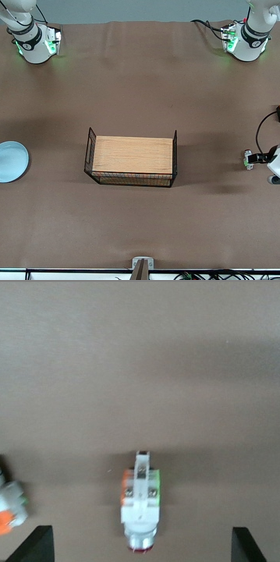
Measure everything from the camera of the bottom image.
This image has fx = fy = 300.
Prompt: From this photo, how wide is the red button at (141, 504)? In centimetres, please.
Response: Somewhere near 3.1 cm.

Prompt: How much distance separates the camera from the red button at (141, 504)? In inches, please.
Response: 9.4 in from the camera.

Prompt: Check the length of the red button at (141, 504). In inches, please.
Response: 3.3 in, roughly.

